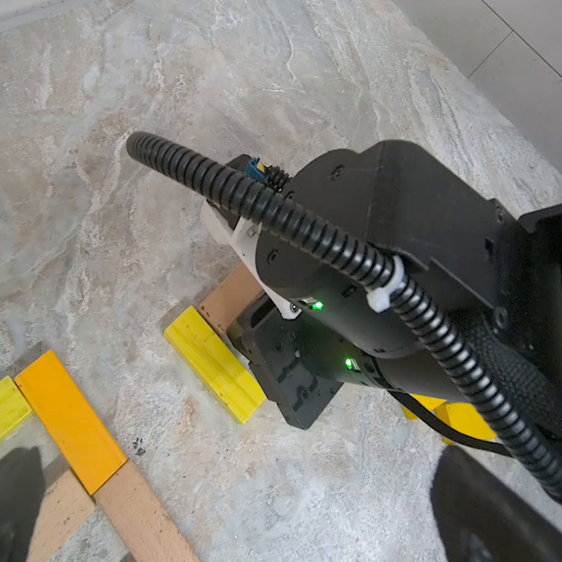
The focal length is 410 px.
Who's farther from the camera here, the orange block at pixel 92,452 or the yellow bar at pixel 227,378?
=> The yellow bar
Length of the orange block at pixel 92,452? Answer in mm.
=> Around 88 mm
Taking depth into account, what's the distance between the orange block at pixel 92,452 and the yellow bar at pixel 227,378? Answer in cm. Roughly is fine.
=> Around 10 cm
